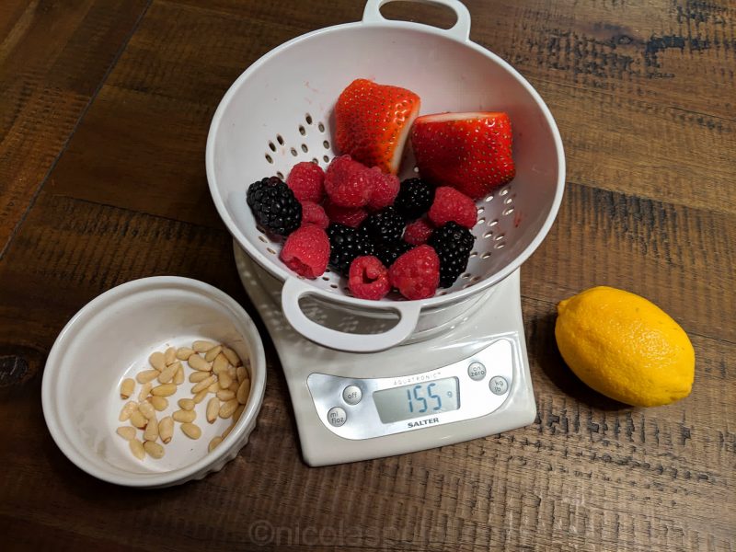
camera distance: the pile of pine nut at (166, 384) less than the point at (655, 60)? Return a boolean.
True
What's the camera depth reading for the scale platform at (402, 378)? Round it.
~17 inches
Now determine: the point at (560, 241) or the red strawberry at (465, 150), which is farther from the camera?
The point at (560, 241)
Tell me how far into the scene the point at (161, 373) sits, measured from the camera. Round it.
~17 inches
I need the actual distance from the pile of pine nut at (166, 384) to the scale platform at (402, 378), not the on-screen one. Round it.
~5 inches
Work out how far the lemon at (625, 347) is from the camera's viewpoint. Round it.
~16 inches
